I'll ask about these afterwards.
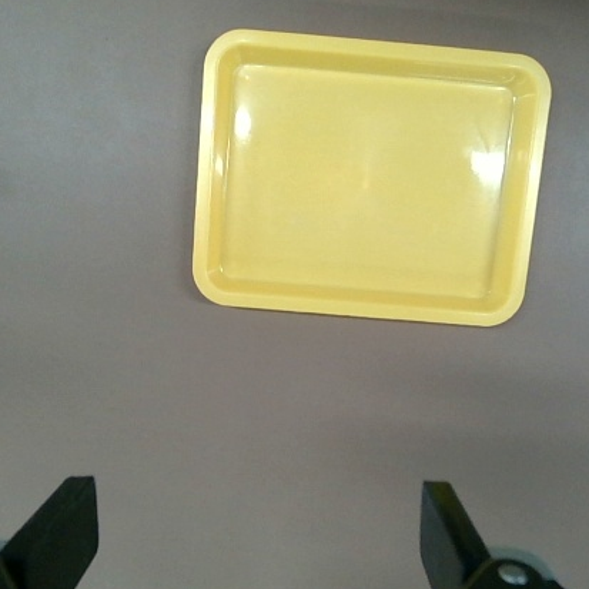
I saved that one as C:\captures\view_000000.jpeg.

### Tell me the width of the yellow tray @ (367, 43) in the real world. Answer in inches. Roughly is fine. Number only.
13

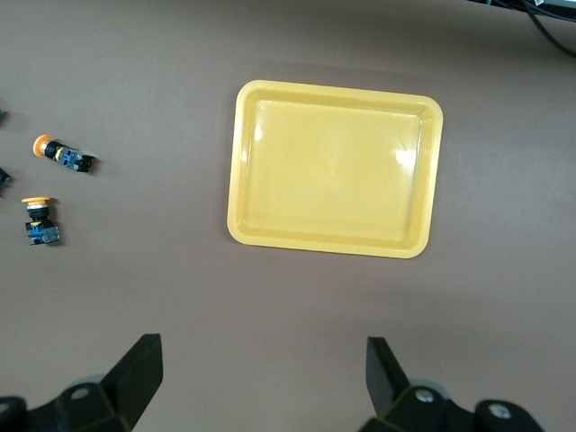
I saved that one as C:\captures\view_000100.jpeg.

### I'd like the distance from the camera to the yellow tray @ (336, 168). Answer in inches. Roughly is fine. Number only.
23

